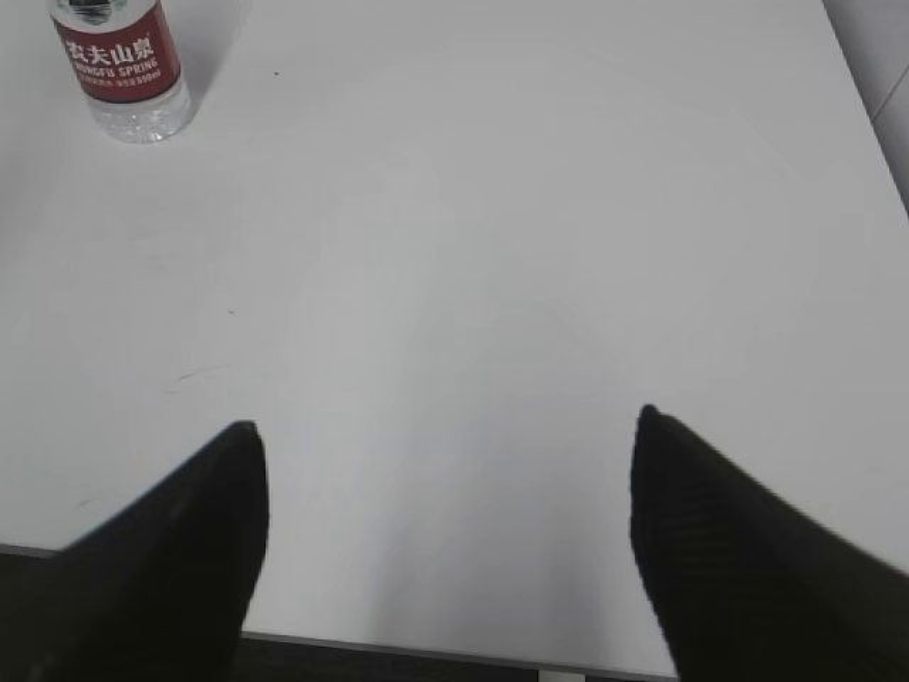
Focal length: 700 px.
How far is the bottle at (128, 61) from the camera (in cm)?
41.9
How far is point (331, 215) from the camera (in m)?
0.438
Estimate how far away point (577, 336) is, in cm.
39.4
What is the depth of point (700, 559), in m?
0.094
